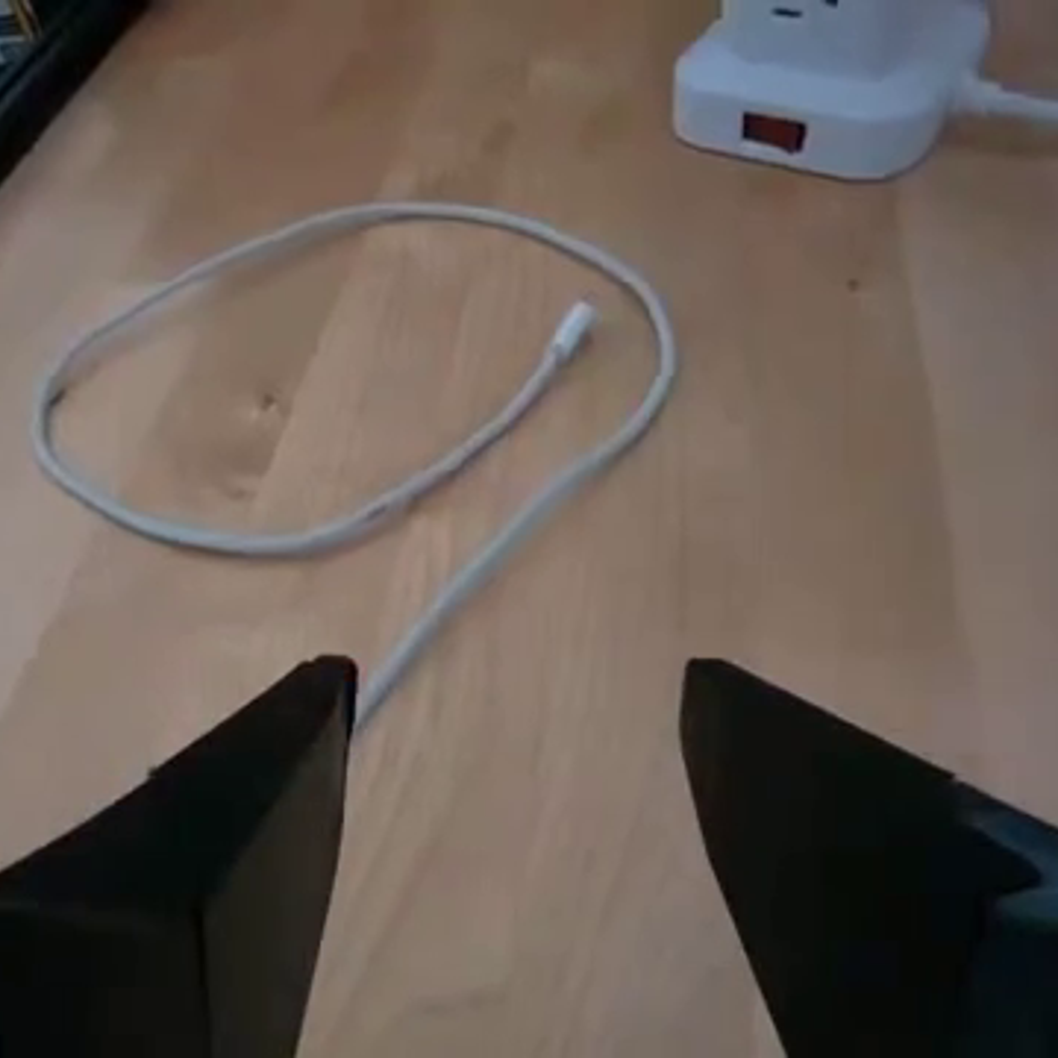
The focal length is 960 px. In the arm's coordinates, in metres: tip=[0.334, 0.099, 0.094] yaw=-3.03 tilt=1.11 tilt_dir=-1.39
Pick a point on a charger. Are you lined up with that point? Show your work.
Charger: at (821, 83)
Spot straight below the gripper: (548, 977)
Error right in the image ≈ 0.111 m
Error up in the image ≈ 0.246 m
Image right, in the arm's axes = (cos(yaw), sin(yaw)) = (cos(-3.03), sin(-3.03)) = (-0.994, -0.111)
Image up, in the arm's axes = (-sin(yaw), cos(yaw)) = (0.111, -0.994)
Move = error right × image right + error up × image up = 0.111 × (-0.994, -0.111) + 0.246 × (0.111, -0.994) = (-0.083, -0.257) m
Target = tip + move = (0.334, 0.099) + (-0.083, -0.257) = (0.251, -0.158) m
Length of the move = √((-0.083)² + (-0.257)²) = 0.270 m
Lined up (within 0.02 m)? 0.270 ≥ 0.02, so no
